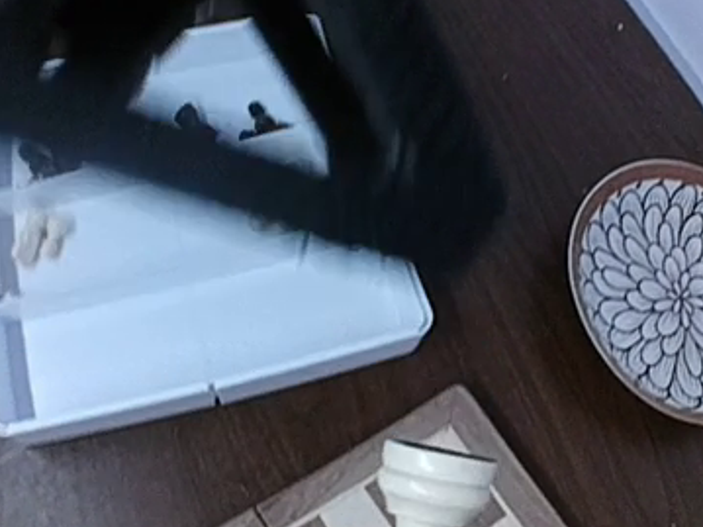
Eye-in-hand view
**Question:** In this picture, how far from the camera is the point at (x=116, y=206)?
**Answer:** The camera is 44.4 centimeters from the point at (x=116, y=206).

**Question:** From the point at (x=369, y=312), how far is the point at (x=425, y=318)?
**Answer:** Estimated: 4.9 centimeters.

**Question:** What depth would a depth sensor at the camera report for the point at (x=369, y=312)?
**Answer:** Somewhere near 43.0 centimeters.

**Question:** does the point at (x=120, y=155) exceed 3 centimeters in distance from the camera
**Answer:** yes

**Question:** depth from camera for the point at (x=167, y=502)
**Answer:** It's about 37.0 centimeters away.

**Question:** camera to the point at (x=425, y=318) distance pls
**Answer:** The depth is 39.3 centimeters.

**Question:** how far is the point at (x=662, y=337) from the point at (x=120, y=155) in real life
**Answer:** It comes to 44.7 centimeters.

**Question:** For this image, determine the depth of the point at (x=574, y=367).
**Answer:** Approximately 43.1 centimeters.

